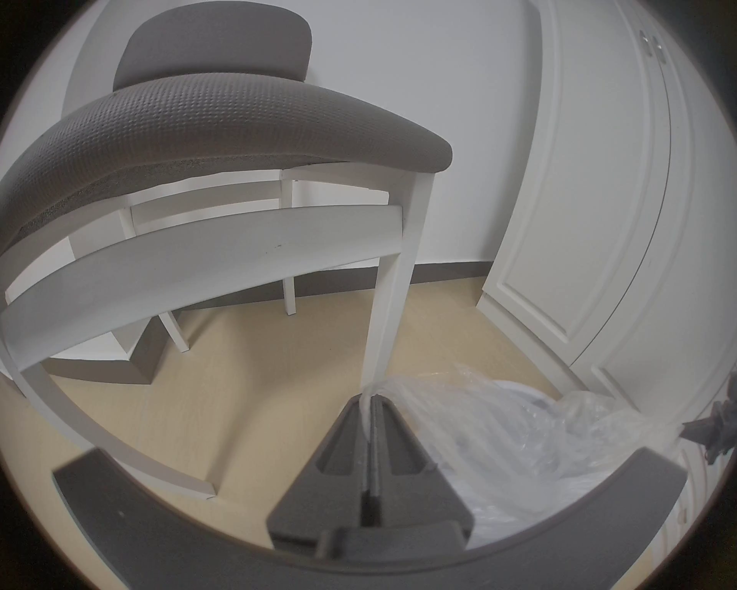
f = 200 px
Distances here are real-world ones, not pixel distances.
spatial distance the point at <223, 415> to the point at <255, 227> = 42.3 cm.
more distant: the point at <304, 214> or the point at <268, 316> = The point at <268, 316>.
the point at <255, 227> range from camera = 8.4 cm.
